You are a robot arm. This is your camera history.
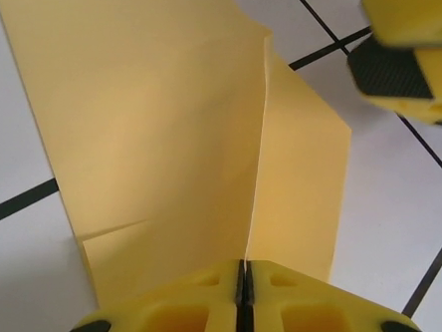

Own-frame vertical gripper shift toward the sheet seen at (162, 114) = up
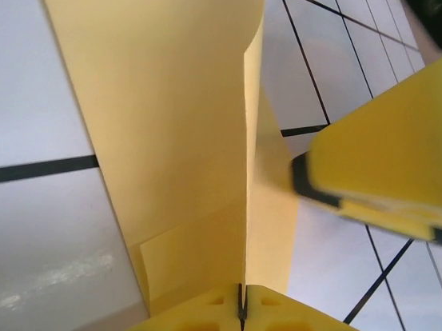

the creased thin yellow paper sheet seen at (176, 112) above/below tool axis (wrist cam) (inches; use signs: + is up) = 1.7
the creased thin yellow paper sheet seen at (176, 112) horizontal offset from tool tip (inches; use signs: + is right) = -1.0
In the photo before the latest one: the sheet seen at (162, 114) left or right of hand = left
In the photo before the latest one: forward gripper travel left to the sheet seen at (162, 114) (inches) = 2.1
